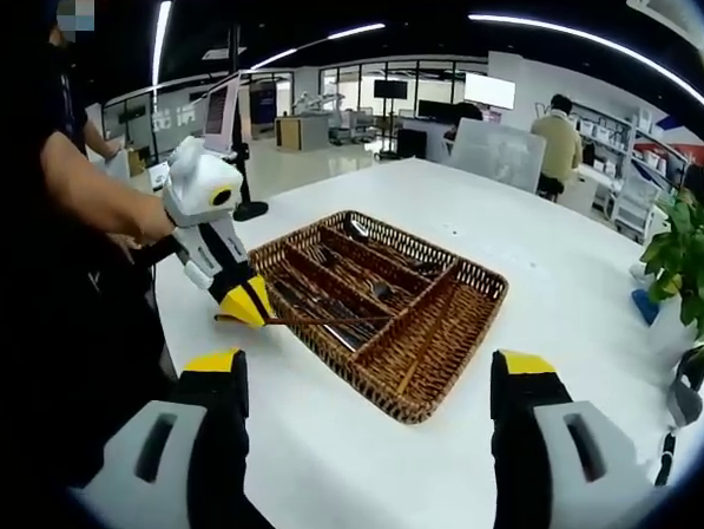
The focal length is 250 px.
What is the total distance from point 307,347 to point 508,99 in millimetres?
3315

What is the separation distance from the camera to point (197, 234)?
0.227 meters

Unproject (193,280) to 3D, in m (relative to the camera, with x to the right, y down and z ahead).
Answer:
(-0.167, 0.019, 0.226)

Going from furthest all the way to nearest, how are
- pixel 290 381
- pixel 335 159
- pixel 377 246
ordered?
pixel 335 159
pixel 377 246
pixel 290 381

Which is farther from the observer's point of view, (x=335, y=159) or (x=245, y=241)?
(x=335, y=159)

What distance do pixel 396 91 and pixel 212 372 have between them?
462.0cm

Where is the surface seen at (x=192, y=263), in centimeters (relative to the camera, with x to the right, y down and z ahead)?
(-16.3, 0.2, 21.9)

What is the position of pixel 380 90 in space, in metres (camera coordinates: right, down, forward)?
(0.457, -2.988, 3.529)

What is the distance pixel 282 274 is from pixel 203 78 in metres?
6.707

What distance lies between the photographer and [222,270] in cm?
23.9

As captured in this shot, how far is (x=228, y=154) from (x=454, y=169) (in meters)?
0.928

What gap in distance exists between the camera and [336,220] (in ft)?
1.660

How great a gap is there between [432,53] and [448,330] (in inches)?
240.38

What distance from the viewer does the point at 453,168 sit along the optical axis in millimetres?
1078

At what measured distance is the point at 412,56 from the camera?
411.7 centimetres

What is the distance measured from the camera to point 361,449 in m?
0.195

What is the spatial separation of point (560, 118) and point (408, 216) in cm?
205.8

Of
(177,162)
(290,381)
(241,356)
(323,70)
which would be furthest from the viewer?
(323,70)

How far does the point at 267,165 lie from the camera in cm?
401.4

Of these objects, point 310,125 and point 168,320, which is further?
point 310,125

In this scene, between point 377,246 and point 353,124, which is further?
point 353,124

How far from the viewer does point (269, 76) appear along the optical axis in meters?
4.837

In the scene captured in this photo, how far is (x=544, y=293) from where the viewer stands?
1.219 ft
